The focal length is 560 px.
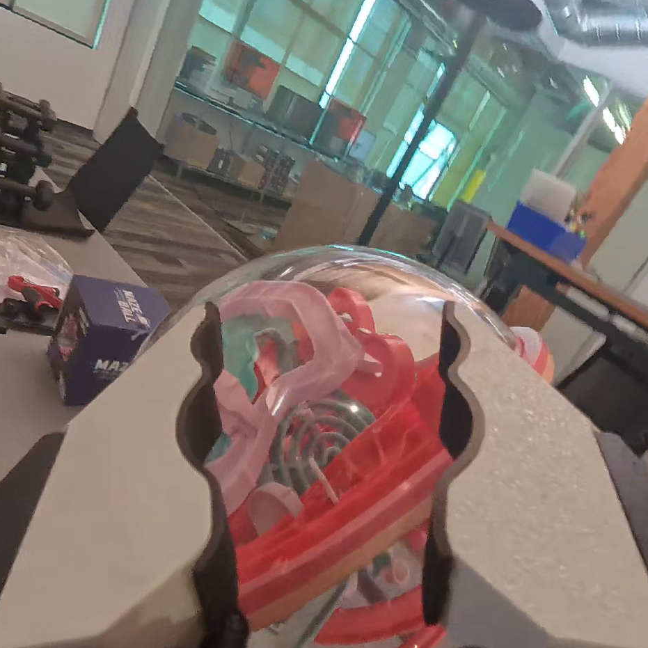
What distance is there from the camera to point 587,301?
83.53 inches

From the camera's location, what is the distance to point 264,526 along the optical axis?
0.457 feet

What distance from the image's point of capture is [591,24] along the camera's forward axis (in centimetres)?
372.8

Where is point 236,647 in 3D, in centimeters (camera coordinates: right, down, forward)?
(-1.9, 7.0, 11.7)

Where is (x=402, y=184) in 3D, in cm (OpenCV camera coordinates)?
(66.4, -114.0, 475.0)

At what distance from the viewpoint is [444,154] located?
15.501ft

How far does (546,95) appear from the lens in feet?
14.552

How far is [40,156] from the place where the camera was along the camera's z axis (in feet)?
4.957

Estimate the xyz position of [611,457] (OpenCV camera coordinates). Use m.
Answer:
(0.045, 0.021, 0.085)

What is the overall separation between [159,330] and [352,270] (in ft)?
0.214

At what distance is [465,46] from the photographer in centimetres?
216.4

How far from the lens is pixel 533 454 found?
8.5cm

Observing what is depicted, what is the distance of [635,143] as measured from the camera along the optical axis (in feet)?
9.166
